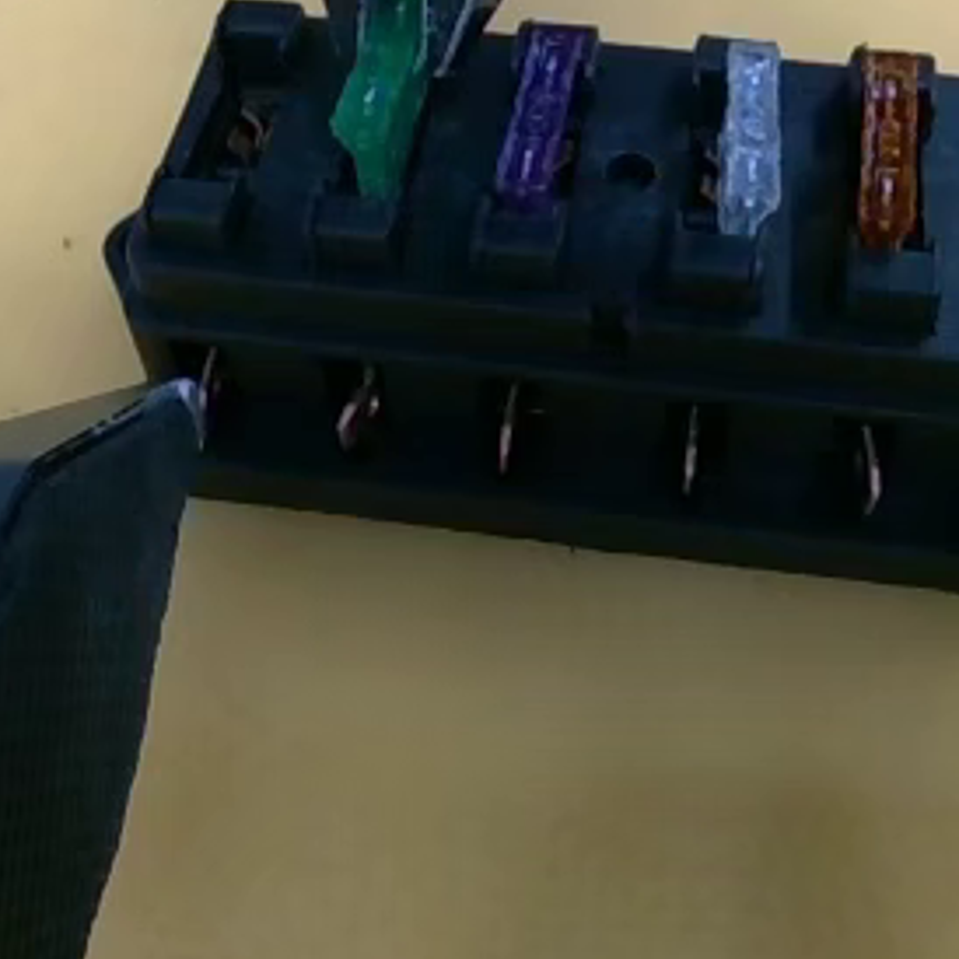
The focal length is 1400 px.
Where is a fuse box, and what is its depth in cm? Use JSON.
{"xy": [740, 306], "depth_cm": 12.2}
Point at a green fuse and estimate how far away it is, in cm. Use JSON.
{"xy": [379, 99], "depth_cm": 12.3}
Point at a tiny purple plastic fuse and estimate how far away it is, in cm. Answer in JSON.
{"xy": [551, 54], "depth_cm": 12.9}
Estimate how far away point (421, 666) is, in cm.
13.2
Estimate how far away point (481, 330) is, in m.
0.126
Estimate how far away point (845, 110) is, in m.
0.137
